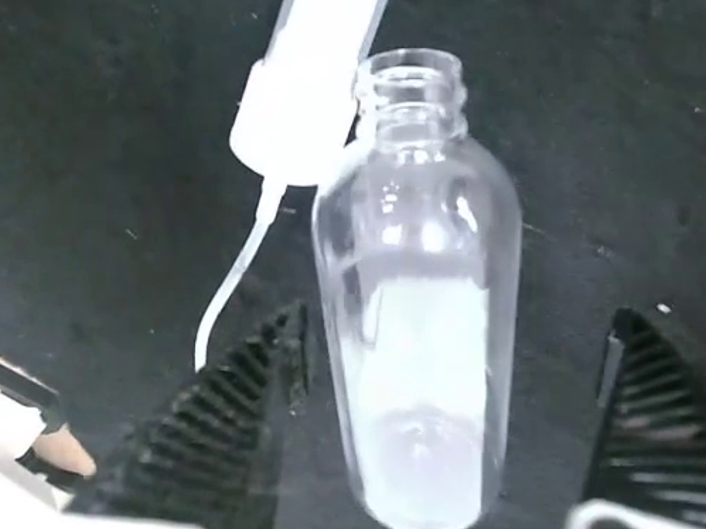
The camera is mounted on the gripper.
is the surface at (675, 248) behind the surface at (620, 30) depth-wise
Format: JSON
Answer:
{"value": true}
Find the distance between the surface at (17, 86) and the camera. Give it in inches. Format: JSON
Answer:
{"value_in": 6.1}
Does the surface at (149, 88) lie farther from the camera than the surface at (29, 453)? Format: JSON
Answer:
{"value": false}
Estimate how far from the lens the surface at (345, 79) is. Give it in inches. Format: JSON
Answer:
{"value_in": 5.1}
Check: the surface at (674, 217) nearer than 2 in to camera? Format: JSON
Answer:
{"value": false}
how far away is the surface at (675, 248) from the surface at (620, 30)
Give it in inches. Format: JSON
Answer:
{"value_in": 2.0}
